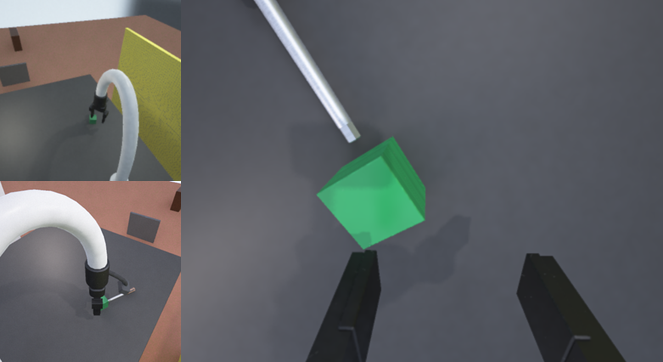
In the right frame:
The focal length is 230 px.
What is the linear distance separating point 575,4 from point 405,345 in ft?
0.98

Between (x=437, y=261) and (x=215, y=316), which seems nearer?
(x=437, y=261)

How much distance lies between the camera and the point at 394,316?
0.22 m

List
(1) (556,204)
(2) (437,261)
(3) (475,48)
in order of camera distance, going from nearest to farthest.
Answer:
(3) (475,48), (1) (556,204), (2) (437,261)

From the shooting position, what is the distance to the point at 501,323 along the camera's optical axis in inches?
8.51

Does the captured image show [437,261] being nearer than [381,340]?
Yes

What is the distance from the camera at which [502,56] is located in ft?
0.42

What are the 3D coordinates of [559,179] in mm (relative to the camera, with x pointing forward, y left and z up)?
(156, -91, 1)

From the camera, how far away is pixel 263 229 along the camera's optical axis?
17.8 cm

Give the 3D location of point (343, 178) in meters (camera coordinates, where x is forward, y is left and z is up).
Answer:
(0.113, 0.039, 0.001)

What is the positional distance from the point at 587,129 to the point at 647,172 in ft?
0.17

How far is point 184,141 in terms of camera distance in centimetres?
15.0

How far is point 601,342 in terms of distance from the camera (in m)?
0.07

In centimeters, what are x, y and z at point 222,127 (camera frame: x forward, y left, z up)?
(14.6, 13.0, 3.4)

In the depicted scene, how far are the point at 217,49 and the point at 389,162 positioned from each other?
119mm

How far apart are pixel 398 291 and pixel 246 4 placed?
21.9 centimetres

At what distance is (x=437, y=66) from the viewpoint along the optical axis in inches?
5.12

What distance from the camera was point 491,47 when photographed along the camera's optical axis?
0.13 metres

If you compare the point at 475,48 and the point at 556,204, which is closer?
the point at 475,48

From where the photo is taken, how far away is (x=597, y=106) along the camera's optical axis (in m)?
0.14

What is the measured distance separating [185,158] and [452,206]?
190mm

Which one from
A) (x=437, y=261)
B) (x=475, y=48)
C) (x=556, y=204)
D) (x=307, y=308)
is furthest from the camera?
(x=307, y=308)

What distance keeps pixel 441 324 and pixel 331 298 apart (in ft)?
0.36
